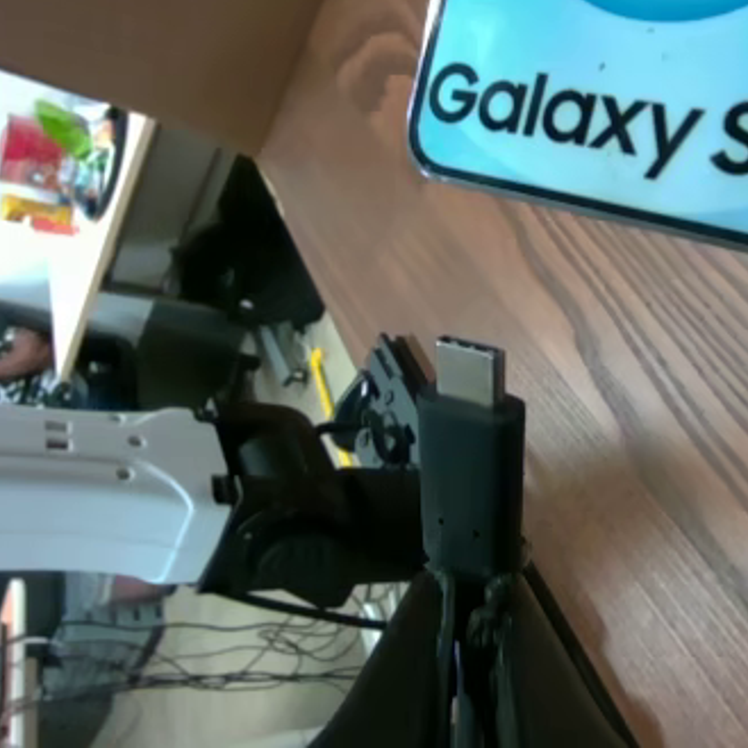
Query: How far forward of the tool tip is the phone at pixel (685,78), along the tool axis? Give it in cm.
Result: 2.4 cm
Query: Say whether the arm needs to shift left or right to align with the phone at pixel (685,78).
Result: right
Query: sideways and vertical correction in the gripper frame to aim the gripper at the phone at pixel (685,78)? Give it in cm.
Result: 2.6 cm right and 6.2 cm up
